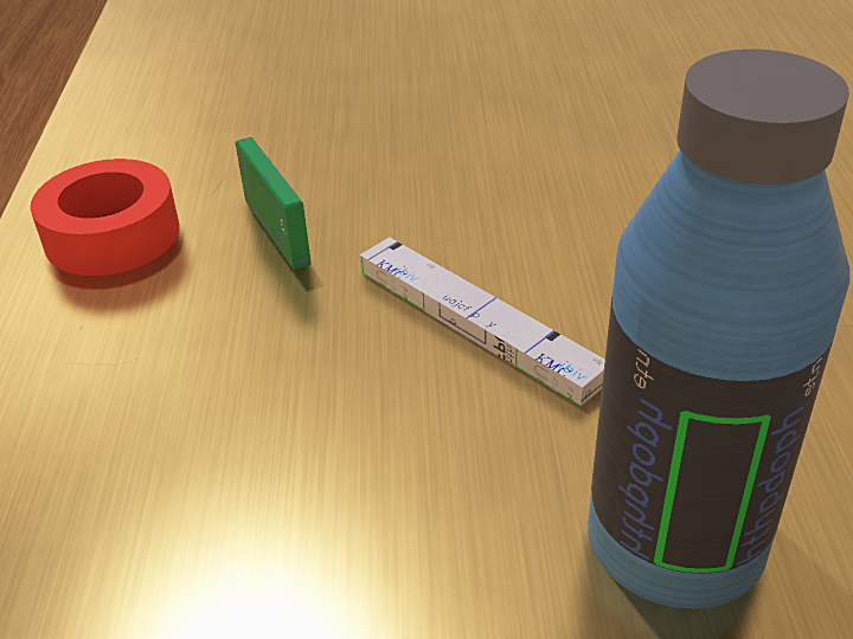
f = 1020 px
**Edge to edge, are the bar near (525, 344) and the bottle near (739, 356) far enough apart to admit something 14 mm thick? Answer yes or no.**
yes

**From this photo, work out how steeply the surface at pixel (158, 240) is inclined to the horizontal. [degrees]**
approximately 90 degrees

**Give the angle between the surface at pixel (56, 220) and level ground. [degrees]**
approximately 0 degrees

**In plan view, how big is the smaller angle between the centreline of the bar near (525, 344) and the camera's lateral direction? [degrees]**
approximately 45 degrees

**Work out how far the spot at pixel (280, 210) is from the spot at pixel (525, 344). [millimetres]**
approximately 103 mm

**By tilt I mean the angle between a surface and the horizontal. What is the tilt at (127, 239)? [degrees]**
approximately 90 degrees

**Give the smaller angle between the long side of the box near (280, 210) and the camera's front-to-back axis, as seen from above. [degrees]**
approximately 26 degrees

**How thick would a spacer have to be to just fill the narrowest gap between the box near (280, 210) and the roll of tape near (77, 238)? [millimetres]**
approximately 28 mm

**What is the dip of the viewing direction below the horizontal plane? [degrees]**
approximately 40 degrees

